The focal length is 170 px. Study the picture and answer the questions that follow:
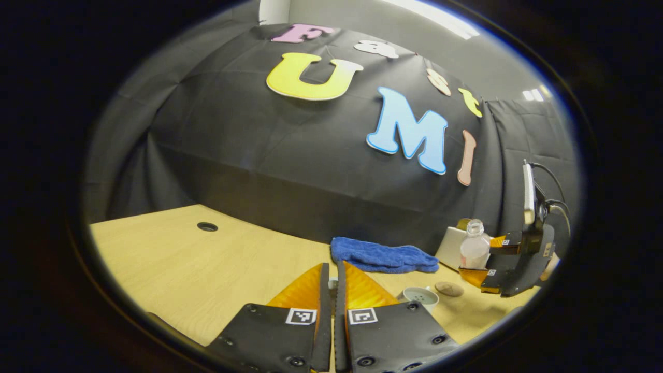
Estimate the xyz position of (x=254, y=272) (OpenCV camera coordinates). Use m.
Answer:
(-0.140, 0.166, 0.243)

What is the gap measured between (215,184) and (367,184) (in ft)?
1.687

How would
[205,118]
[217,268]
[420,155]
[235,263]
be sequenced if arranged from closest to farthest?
[217,268] < [235,263] < [205,118] < [420,155]

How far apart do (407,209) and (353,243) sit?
0.824 ft

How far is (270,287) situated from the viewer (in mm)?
213

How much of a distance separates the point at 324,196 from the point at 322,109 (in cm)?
33.8

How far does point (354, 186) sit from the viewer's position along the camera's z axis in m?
0.532

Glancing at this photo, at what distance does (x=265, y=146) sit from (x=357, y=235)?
0.451 metres

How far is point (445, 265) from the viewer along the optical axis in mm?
488

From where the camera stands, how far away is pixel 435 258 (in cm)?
44.0

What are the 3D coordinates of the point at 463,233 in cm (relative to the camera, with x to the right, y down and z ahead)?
(50.1, 18.4, 45.8)

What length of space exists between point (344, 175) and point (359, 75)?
19.51 inches

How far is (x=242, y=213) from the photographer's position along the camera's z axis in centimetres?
48.9

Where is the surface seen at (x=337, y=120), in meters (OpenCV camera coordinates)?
(0.021, -0.272, 0.515)

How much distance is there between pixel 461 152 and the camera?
0.616m

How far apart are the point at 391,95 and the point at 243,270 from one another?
2.616 ft

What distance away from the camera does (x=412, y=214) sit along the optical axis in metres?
0.574

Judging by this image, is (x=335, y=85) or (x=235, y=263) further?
(x=335, y=85)

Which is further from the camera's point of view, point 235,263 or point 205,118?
point 205,118

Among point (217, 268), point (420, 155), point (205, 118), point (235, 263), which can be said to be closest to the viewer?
point (217, 268)

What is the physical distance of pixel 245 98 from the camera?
42.8cm

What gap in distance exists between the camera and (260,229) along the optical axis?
0.476 metres

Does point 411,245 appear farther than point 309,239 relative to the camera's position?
Yes
